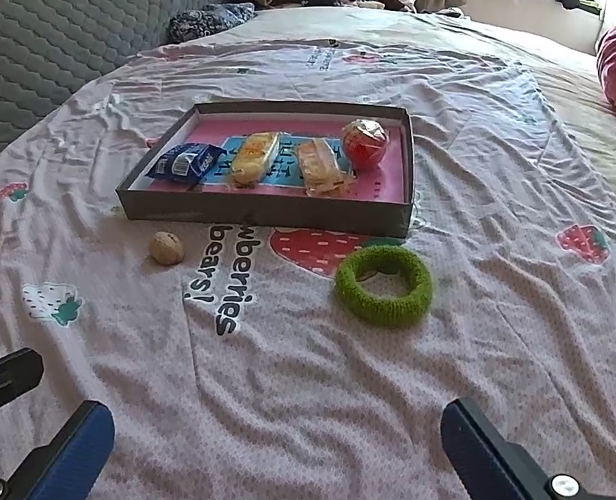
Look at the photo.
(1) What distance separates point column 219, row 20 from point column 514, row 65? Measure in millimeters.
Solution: 968mm
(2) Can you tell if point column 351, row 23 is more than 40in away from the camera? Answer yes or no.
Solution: Yes
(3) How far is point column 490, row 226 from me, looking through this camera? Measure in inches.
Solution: 14.1in
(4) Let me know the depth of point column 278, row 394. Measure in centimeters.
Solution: 23.8cm
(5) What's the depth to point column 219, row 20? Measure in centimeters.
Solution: 120.8cm
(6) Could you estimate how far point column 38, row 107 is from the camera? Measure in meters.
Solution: 0.733m
